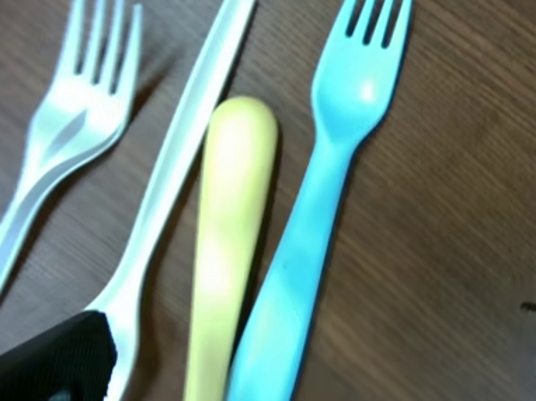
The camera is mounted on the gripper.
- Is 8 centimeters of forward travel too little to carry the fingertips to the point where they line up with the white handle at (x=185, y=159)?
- no
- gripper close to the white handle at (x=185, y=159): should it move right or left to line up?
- left
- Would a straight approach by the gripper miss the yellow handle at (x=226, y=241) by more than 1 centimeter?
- yes
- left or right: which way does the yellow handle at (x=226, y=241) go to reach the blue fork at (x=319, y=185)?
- right
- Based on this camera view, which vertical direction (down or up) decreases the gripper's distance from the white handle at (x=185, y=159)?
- up
